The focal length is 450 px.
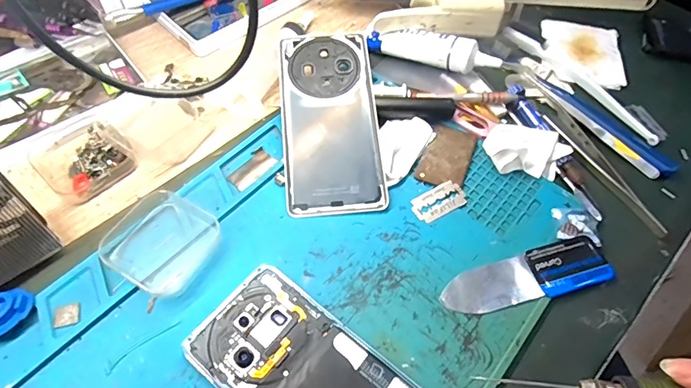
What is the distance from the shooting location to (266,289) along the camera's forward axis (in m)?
0.288

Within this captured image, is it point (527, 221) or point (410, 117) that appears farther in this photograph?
point (410, 117)

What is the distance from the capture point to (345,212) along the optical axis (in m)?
0.327

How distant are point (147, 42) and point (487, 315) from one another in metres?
0.386

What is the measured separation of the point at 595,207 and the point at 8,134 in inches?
18.09

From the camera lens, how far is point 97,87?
15.10 inches

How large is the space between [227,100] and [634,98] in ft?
1.194

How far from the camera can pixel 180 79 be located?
1.318ft

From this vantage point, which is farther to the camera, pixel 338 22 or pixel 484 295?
pixel 338 22

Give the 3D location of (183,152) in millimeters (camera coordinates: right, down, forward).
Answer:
(-129, -33, 359)

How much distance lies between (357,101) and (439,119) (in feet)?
0.235

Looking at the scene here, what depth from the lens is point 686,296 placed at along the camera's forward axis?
1.095m

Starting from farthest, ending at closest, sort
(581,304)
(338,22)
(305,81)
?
1. (338,22)
2. (305,81)
3. (581,304)

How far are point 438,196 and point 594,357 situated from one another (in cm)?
14.4

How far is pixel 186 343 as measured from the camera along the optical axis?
267 mm

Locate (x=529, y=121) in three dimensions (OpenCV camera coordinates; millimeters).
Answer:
(156, -62, 380)

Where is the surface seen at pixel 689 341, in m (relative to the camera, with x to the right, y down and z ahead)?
(0.745, 0.321, 0.972)

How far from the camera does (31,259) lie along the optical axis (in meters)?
0.286

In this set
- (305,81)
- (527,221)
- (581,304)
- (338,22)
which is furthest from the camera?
(338,22)

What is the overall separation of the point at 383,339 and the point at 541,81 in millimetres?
277

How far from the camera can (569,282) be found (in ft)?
0.993

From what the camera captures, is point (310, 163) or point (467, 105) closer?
point (310, 163)

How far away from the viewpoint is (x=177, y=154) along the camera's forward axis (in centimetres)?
35.6
